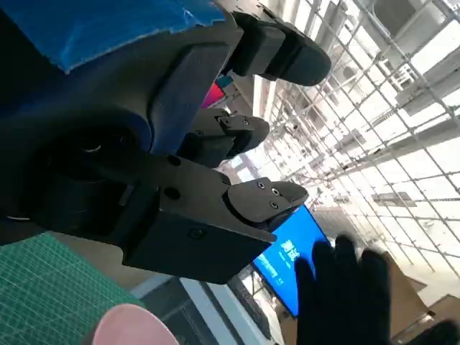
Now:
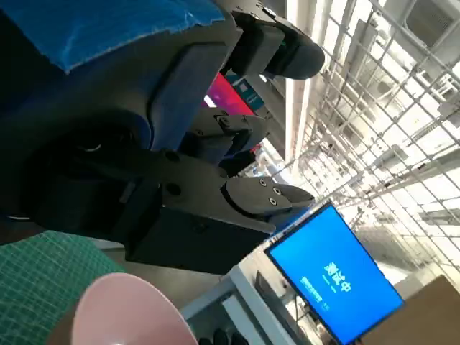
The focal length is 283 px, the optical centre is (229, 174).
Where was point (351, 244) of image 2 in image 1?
[308, 222]
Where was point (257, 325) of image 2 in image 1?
[214, 300]
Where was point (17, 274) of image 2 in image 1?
out of view
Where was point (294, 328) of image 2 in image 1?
[250, 301]
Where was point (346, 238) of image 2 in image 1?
[303, 217]
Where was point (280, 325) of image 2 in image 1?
[236, 300]
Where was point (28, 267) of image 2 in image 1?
out of view
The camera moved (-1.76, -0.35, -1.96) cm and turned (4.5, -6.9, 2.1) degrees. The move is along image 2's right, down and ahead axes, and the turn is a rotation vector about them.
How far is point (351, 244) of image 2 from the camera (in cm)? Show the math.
Match in image 1: (308, 222)
Lens distortion: small
Without the rotation = (308, 222) rotated by (-4.5, 6.9, -2.1) degrees = (350, 244)
Parallax in x = 350 - 351 = -1 px, too small to triangulate
Estimated depth ≈ 113.4 cm
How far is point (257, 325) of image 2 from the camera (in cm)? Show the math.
Match in image 1: (214, 300)
Lens distortion: small
Without the rotation = (214, 300) rotated by (-4.5, 6.9, -2.1) degrees = (253, 328)
Parallax in x = 253 - 257 = -4 px, too small to triangulate
Estimated depth ≈ 105.5 cm
